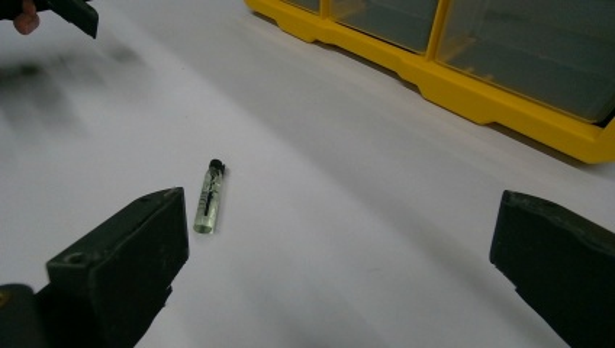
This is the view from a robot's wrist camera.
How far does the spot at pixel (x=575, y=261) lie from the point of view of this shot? The camera is 0.067 metres from the spot at pixel (x=575, y=261).
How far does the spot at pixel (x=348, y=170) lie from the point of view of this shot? The camera is 0.205 metres from the spot at pixel (x=348, y=170).
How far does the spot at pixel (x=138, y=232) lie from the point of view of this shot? The camera is 0.068 metres from the spot at pixel (x=138, y=232).
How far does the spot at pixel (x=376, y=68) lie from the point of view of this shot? The camera is 0.288 metres from the spot at pixel (x=376, y=68).
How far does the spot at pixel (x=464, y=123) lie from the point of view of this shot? The camera is 0.230 metres from the spot at pixel (x=464, y=123).
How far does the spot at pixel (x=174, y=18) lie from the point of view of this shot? The camera is 0.400 metres from the spot at pixel (x=174, y=18).
